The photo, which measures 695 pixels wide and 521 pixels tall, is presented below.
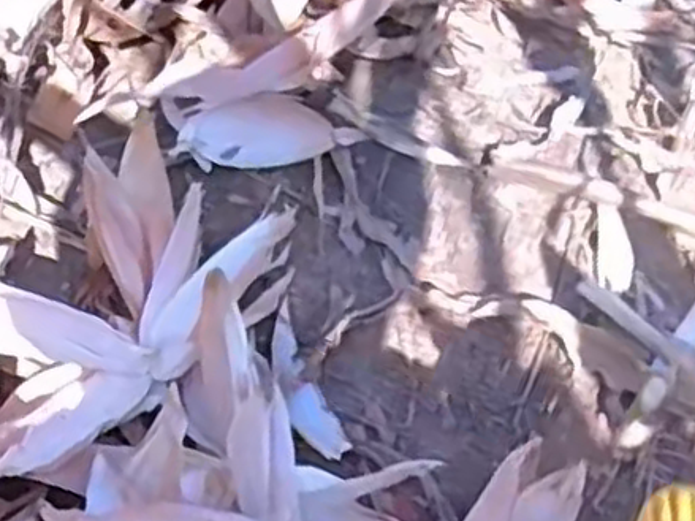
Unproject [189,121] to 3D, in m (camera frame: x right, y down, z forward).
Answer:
(-0.177, -0.155, 1.130)

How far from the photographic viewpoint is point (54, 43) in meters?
1.143

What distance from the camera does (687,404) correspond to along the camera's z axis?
3.261ft

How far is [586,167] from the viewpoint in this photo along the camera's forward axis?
46.99 inches

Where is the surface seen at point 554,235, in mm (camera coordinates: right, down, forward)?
(228, -29, 1146)

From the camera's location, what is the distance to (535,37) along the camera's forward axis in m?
1.329

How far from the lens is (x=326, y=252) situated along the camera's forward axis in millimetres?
1087

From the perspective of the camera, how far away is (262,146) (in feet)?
3.774

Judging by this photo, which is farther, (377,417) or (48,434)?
(377,417)

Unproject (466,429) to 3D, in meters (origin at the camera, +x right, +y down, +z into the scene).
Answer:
(0.112, 0.160, 0.988)

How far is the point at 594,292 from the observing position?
3.511 feet

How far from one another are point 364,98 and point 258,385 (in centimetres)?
47.9

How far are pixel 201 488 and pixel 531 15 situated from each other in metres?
0.778

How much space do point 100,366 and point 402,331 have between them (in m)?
0.304

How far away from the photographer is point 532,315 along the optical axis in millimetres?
1047

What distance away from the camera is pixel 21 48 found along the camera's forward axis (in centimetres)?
103.8

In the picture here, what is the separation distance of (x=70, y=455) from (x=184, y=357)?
13.8cm

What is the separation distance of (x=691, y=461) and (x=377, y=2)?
22.76 inches

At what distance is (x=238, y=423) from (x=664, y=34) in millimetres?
836

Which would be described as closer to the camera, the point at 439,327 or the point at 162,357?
the point at 162,357

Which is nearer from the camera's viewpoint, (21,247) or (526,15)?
(21,247)

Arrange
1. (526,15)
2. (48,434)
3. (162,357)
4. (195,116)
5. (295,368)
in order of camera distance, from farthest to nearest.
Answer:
(526,15), (195,116), (295,368), (162,357), (48,434)

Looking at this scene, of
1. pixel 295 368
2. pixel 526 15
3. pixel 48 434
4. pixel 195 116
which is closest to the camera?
pixel 48 434
